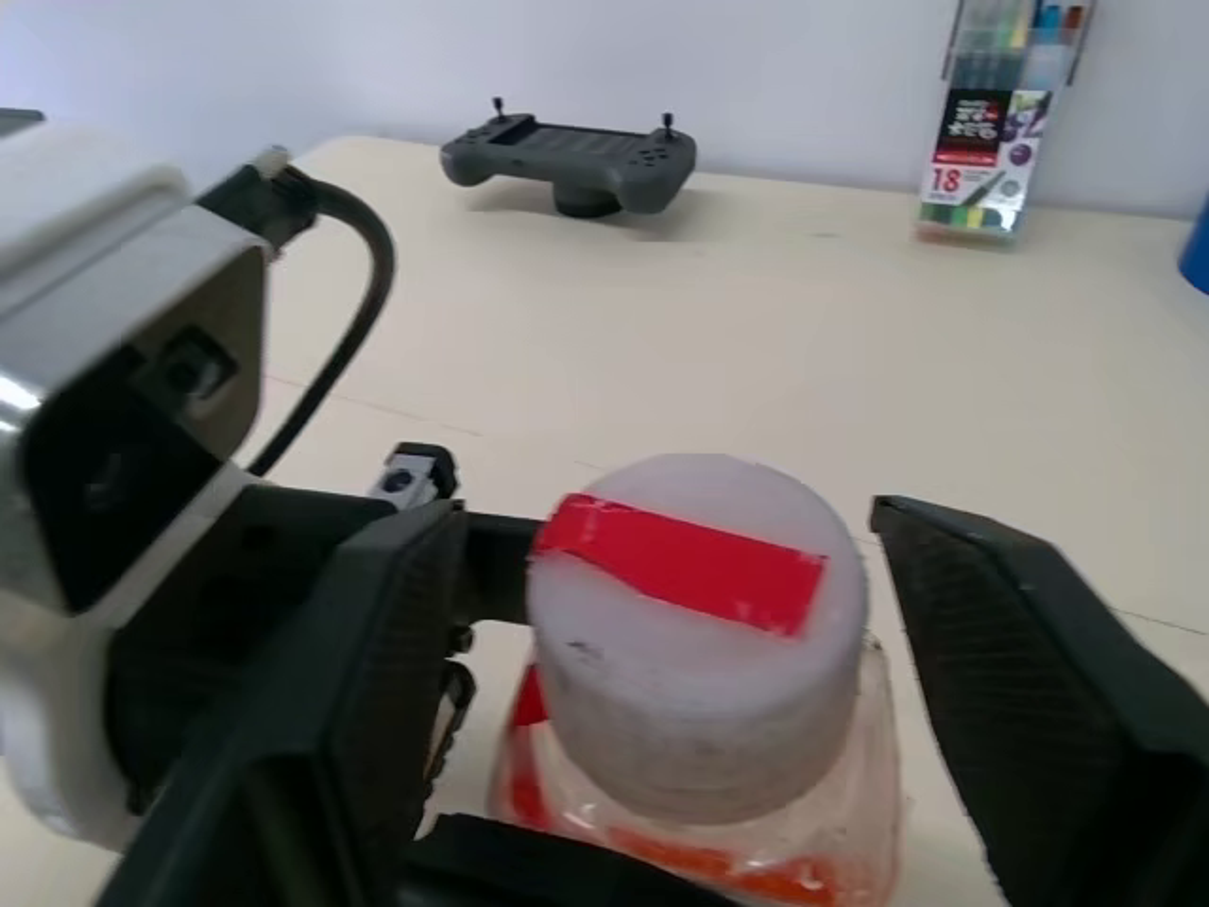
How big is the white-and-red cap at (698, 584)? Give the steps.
Real size ≈ 4.8 cm
Edge pixels: (698, 456), (698, 822)
Size in the image = 822 - 456 = 366 px
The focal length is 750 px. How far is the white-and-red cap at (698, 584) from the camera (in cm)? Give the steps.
Distance from the camera = focal length · real size / size in the image = 750 · 4.8 / 366 = 9.8 cm
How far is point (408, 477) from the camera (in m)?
0.150
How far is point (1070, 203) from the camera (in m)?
0.571
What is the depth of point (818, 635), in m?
0.087
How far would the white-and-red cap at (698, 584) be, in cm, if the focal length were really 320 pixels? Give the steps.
Distance from the camera = focal length · real size / size in the image = 320 · 4.8 / 366 = 4.2 cm
